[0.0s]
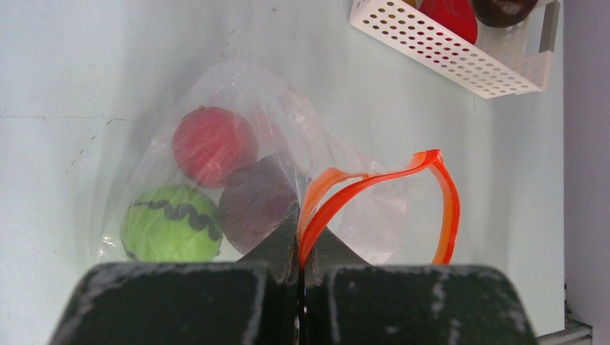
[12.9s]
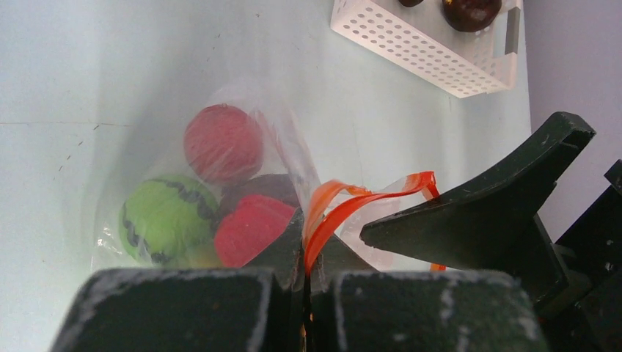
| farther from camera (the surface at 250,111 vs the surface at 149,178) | The surface at 250,111. |
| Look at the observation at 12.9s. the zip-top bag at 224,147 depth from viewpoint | 12.9 inches. |
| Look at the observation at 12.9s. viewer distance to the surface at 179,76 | 12.9 inches. |
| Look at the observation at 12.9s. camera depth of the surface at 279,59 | 15.1 inches. |
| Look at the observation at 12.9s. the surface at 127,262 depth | 11.4 inches. |
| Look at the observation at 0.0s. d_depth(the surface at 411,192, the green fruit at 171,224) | 6.9 inches. |
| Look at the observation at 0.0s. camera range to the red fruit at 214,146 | 11.7 inches. |
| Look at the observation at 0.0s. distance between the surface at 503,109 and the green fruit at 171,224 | 20.9 inches. |
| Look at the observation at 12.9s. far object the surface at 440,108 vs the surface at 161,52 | The surface at 440,108. |
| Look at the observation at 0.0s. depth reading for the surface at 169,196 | 10.7 inches. |
